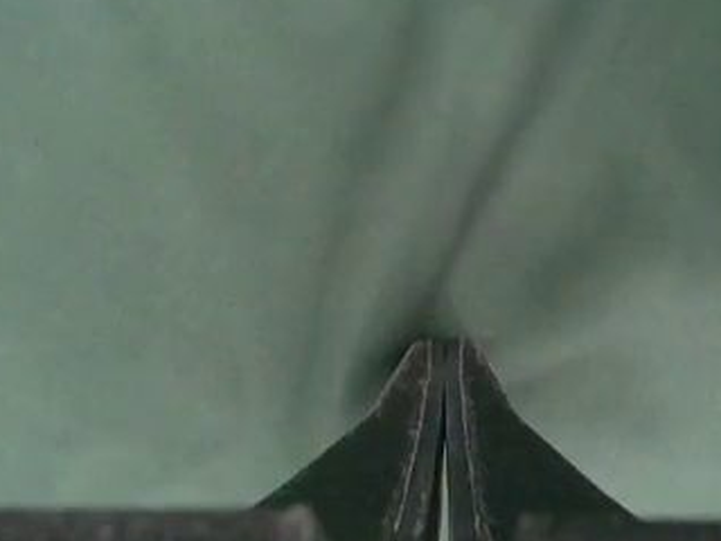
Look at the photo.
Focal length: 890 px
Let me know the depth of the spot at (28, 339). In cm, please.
16.3 centimetres.

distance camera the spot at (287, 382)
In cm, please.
15.8 centimetres.

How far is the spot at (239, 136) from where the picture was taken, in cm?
13.3 centimetres.

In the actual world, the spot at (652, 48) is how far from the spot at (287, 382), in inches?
3.3 inches.

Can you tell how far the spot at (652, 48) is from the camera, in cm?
11.4 centimetres.

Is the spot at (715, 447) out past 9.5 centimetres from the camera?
Yes.

